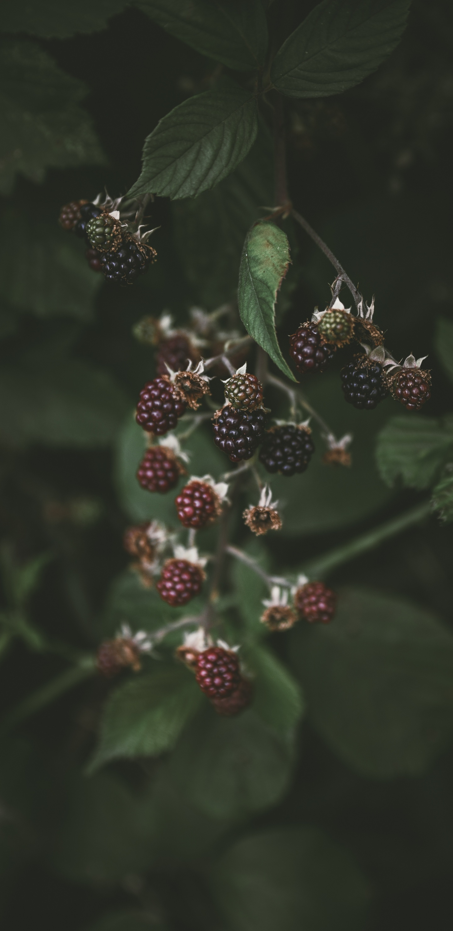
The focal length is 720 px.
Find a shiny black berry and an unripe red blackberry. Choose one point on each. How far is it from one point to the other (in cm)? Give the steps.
Shiny black berry: at (239, 432), depth ≈ 22.5 cm
Unripe red blackberry: at (159, 406), depth ≈ 24.4 cm
Offset in the image plane ≈ 2.8 cm
Depth offset = 24.4 − 22.5 = 1.9 cm
Straight-line distance = √(offset in the image plane² + depth offset²) = √(2.8² + 1.9²) = 3.4 cm
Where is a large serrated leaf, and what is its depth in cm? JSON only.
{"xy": [264, 287], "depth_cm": 20.6}
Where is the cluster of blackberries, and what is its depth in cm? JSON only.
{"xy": [107, 242], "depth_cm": 22.8}
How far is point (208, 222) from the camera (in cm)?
32.4
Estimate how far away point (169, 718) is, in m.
0.342
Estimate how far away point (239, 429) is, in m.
0.225
